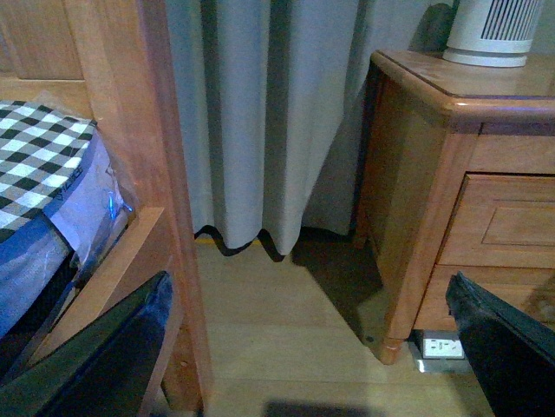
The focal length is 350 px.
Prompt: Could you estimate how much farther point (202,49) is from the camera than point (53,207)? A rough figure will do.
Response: about 17in

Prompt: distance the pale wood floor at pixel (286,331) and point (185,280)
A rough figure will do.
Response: about 15in

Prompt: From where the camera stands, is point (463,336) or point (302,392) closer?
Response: point (463,336)

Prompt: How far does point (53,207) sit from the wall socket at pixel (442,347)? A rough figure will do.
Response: about 27in

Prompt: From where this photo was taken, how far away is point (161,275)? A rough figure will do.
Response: about 4in

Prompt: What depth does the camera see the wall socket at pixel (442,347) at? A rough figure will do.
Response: about 26in

